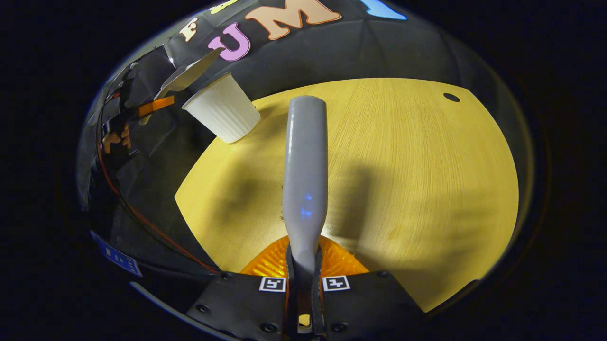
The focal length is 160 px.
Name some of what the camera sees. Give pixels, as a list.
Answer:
- small broom (305, 170)
- white ribbed garbage bin (223, 114)

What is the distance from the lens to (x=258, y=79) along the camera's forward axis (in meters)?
0.433

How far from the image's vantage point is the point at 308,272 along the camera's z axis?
0.094m

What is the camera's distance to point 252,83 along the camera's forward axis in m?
0.459

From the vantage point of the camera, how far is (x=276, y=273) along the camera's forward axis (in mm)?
84

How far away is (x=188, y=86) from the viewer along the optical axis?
49.4cm

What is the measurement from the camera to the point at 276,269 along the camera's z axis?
8.7 centimetres

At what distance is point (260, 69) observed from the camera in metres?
0.379
